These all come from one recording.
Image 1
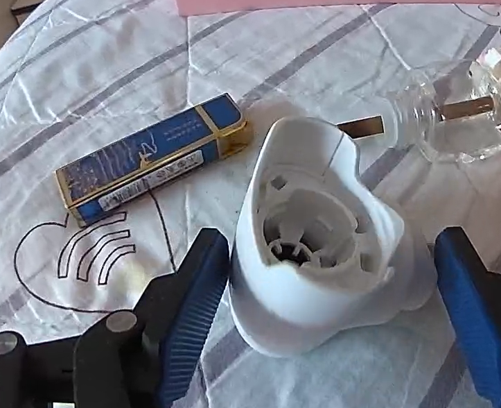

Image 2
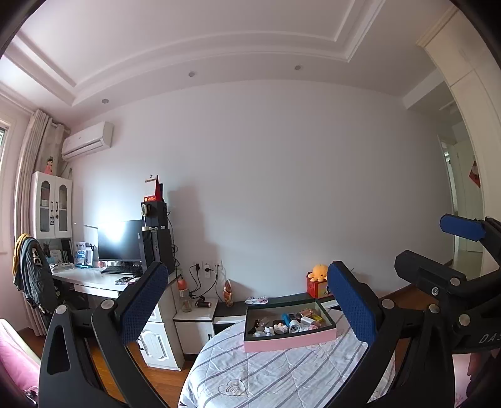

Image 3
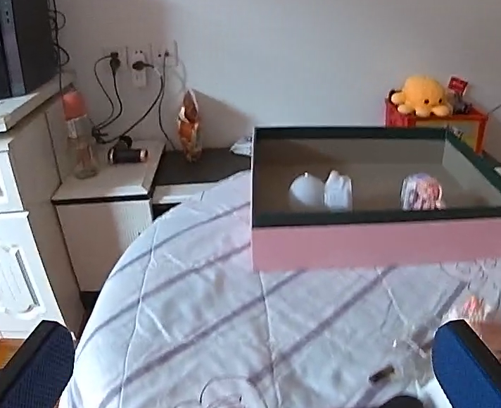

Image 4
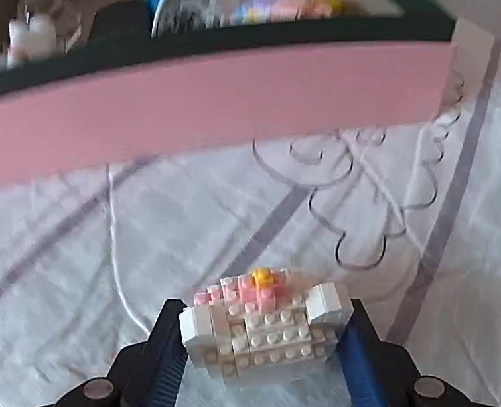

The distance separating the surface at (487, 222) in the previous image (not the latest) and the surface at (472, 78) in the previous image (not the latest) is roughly 137 centimetres.
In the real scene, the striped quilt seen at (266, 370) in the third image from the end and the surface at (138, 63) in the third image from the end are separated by 233 centimetres, point to point.
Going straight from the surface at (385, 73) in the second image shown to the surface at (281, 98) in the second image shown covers 142 centimetres.
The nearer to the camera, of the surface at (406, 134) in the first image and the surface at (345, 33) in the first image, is the surface at (406, 134) in the first image.
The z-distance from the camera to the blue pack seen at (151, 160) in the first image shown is 16 centimetres.
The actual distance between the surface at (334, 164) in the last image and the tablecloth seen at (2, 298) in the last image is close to 15 centimetres.
